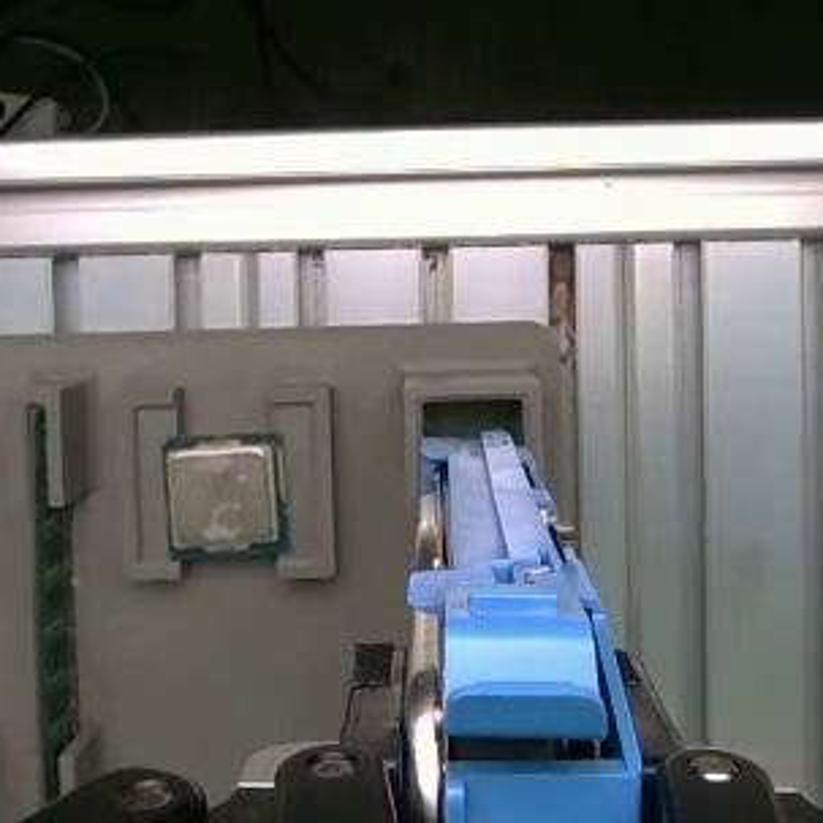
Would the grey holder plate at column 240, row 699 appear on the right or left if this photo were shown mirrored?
right
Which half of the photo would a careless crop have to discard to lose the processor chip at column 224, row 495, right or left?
left
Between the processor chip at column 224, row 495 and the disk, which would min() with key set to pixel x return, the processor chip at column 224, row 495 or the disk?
the processor chip
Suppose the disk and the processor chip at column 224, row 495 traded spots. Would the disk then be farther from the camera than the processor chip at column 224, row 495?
yes
